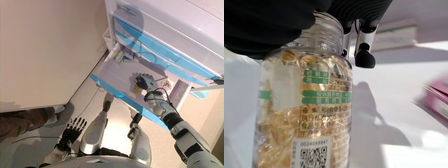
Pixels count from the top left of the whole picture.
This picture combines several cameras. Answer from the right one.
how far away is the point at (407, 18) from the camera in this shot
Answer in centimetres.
25.6
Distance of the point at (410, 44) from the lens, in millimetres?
216
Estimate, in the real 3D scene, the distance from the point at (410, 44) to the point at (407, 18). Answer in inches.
3.5
